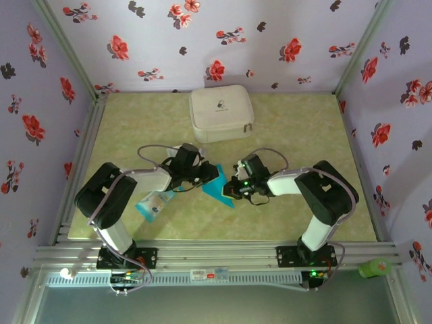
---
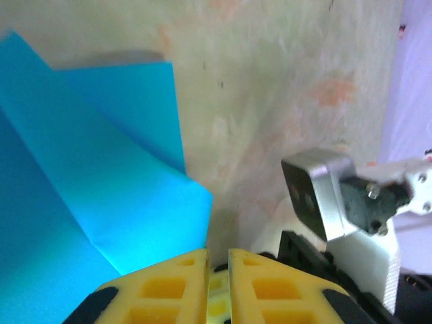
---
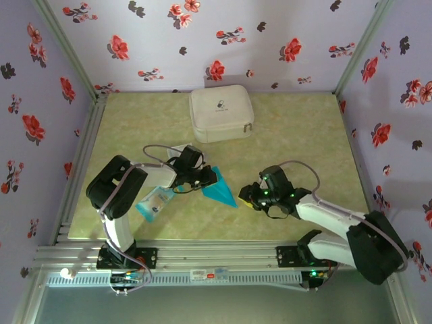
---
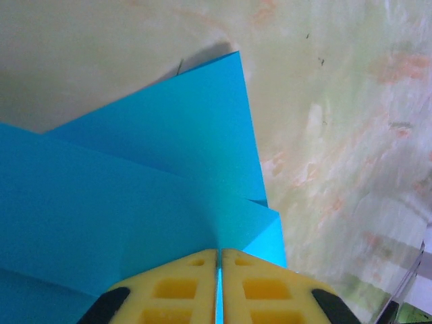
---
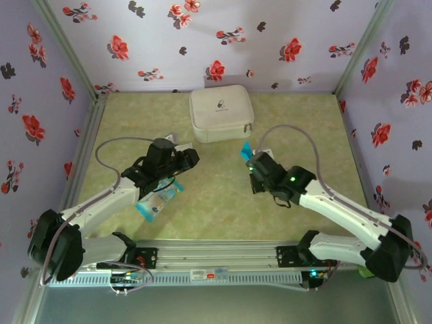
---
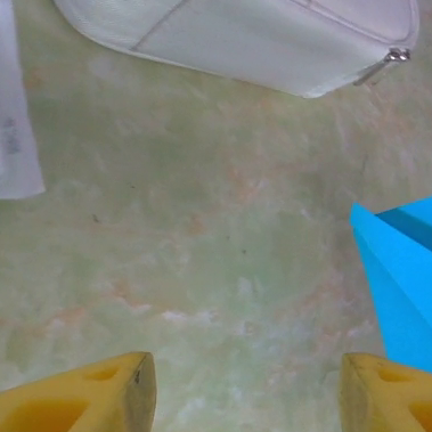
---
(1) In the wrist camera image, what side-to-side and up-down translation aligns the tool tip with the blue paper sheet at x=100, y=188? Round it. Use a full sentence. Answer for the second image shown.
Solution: To center the blue paper sheet at x=100, y=188 on the tool axis, the gripper moves 5 cm left and 1 cm up.
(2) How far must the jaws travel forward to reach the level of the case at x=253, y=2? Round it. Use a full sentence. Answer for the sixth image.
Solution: The fingertips would come level with the case at x=253, y=2 after a forward move of 19 cm.
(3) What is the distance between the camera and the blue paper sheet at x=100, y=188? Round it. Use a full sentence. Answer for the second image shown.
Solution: Relative to the camera, the blue paper sheet at x=100, y=188 sits at a depth of 10 cm.
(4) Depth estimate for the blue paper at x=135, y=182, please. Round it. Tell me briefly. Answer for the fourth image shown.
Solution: The blue paper at x=135, y=182 sits 6 cm from the camera.
